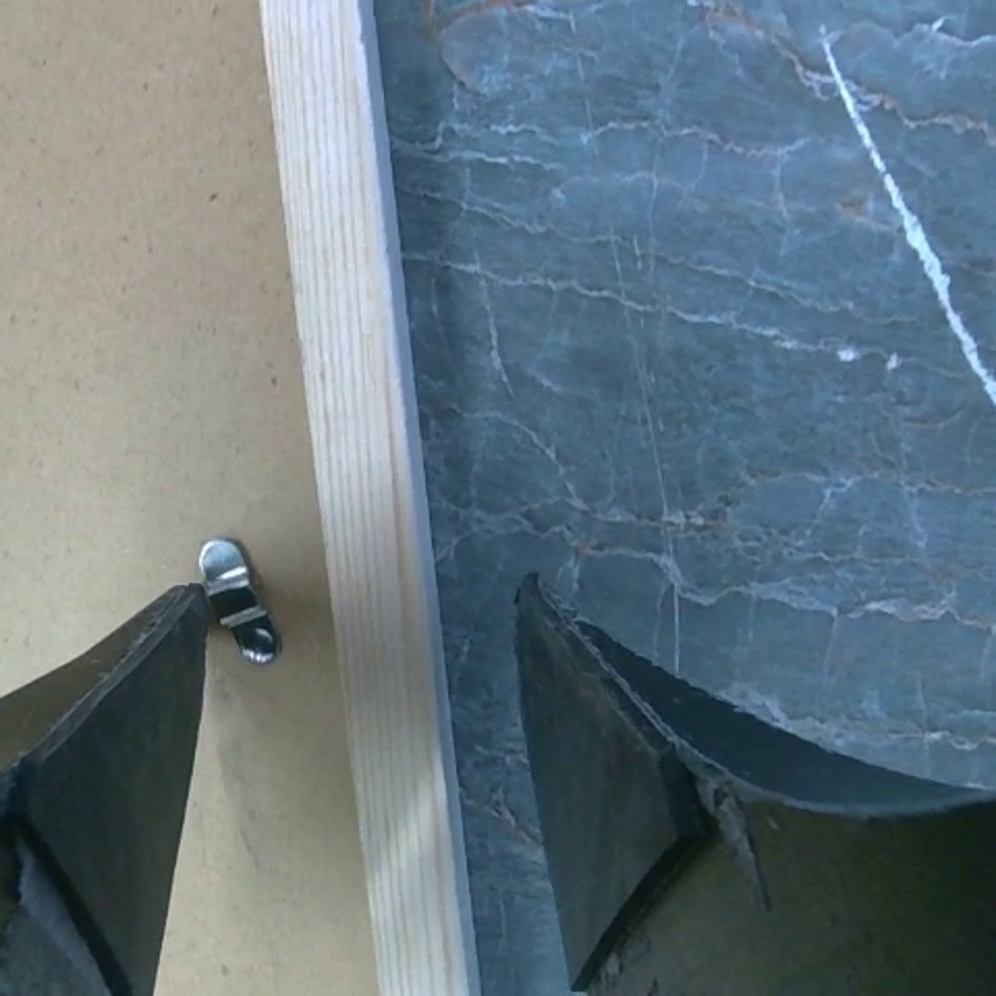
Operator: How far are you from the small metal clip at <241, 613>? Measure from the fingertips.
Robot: Approximately 2.1 cm
